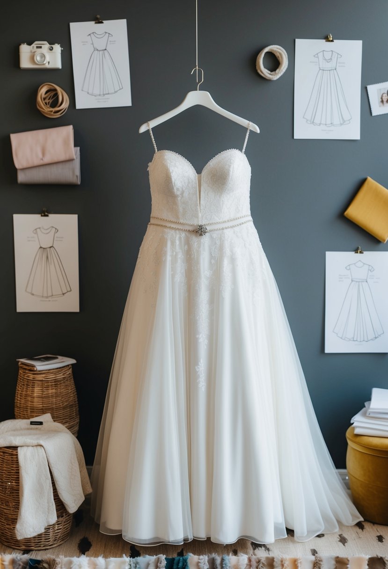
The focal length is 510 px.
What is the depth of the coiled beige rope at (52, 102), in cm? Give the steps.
Endpoints: (51, 83), (51, 118)
True size ≈ 17.8 cm
Size in the image = 118 − 83 = 35 px
Depth = focal length × true size / size in the image = 510 × 17.8 / 35 = 259.4 cm
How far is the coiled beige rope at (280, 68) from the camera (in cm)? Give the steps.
Endpoints: (272, 45), (272, 80)
True size ≈ 18.0 cm
Size in the image = 80 − 45 = 35 px
Depth = focal length × true size / size in the image = 510 × 18.0 / 35 = 262.3 cm
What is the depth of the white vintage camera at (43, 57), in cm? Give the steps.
Endpoints: (19, 55), (61, 55)
True size ≈ 21.2 cm
Size in the image = 61 − 19 = 42 px
Depth = focal length × true size / size in the image = 510 × 21.2 / 42 = 257.4 cm
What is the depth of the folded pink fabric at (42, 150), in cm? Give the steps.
Endpoints: (11, 152), (73, 143)
True size ≈ 31.4 cm
Size in the image = √((73 − 11)² + (152 − 143)²) = 63 px
Depth = focal length × true size / size in the image = 510 × 31.4 / 63 = 254.2 cm
